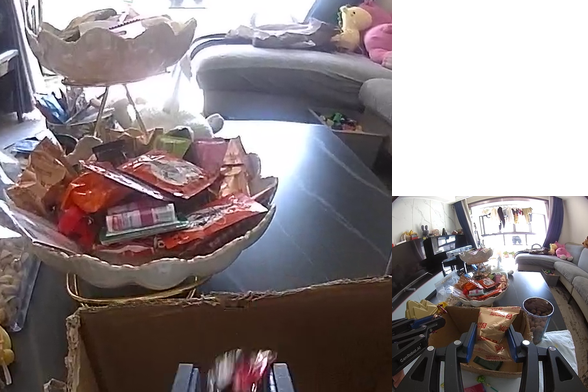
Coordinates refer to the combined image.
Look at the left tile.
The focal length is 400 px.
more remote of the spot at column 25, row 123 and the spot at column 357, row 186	The spot at column 25, row 123
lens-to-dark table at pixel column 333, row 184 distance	0.7 m
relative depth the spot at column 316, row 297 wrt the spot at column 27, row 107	-2.1 m
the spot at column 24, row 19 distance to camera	2.2 m
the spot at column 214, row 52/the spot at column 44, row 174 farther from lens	The spot at column 214, row 52
